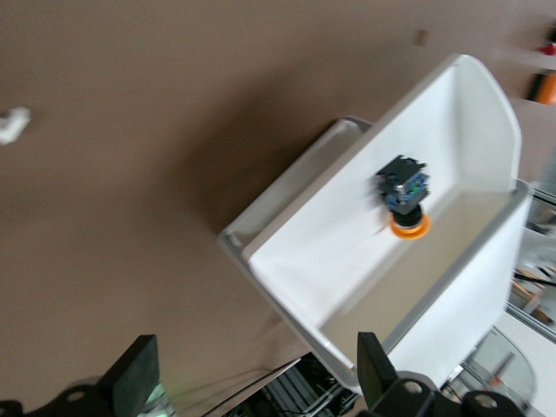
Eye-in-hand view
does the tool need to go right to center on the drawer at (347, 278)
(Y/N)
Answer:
Y.
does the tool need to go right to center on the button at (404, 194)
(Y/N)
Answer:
Y.
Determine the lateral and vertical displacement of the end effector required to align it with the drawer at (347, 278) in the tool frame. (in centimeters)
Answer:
The alignment correction needed for the drawer at (347, 278) in the tool frame is 9.2 cm to the right and 4.0 cm down.
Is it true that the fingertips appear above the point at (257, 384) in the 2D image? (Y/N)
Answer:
Y.
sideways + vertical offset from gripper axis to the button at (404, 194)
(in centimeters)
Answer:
You'd move 14.0 cm to the right and 6.5 cm up.
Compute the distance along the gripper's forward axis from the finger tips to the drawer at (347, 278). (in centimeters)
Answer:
That'd be 24.4 cm.
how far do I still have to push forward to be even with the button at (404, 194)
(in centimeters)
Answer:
The button at (404, 194): 19.6 cm.
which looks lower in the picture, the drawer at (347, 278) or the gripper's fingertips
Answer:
In the picture, the gripper's fingertips appear lower than the drawer at (347, 278).
